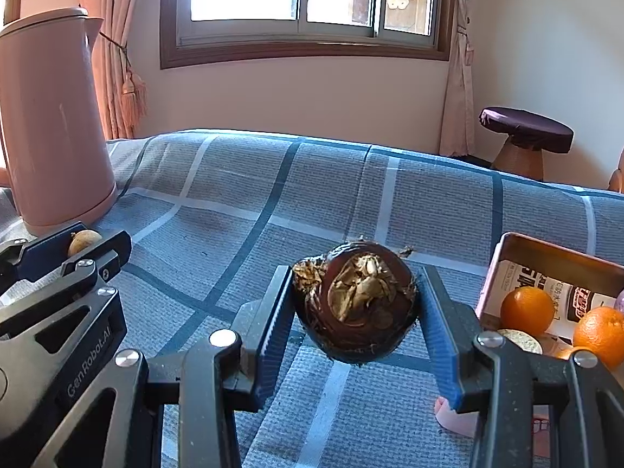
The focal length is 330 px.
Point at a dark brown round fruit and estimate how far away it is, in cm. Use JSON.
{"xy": [354, 295], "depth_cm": 9.9}
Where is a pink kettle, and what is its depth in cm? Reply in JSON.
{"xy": [68, 175], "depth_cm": 25.0}
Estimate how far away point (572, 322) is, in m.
0.20
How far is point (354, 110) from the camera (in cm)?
164.5
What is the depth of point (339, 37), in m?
1.48
